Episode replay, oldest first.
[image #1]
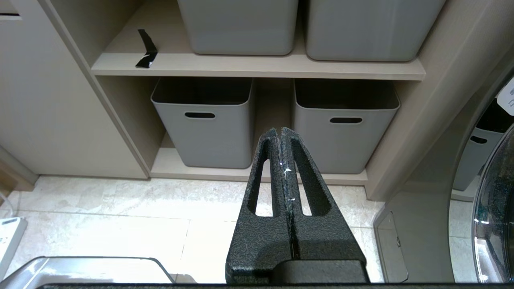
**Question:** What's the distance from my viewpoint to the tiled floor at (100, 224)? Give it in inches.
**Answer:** 31

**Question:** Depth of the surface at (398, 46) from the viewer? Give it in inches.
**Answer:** 20

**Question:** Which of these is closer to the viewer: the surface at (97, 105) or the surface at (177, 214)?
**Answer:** surface at (97, 105)

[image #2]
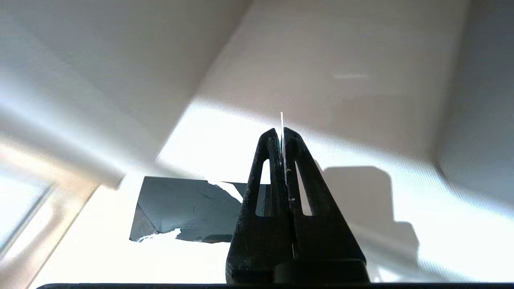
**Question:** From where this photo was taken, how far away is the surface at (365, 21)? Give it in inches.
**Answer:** 10

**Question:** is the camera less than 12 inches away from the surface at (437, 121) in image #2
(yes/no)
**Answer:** Yes.

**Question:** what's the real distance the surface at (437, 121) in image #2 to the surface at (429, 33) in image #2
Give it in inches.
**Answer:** 4

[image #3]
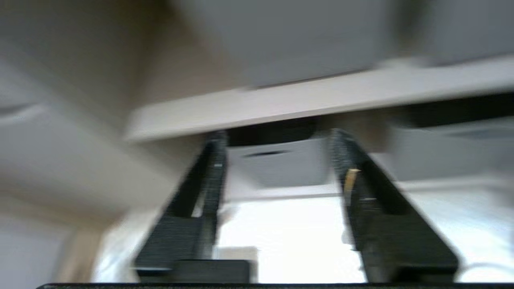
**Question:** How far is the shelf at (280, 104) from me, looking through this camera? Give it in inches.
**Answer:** 16

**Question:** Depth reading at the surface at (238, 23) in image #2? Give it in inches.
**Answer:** 11

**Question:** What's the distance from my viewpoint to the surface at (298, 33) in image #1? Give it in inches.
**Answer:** 24

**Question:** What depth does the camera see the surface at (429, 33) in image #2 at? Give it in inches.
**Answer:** 9

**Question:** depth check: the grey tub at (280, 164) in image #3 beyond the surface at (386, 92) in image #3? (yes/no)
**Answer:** Yes.

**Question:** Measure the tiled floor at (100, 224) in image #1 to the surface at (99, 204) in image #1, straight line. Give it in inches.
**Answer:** 3

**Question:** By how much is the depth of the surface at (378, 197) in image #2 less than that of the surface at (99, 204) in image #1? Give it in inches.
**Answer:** 26

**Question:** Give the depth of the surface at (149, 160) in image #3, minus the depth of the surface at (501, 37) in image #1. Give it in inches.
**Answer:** 6

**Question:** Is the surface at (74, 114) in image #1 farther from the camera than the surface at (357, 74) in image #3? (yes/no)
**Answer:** Yes.

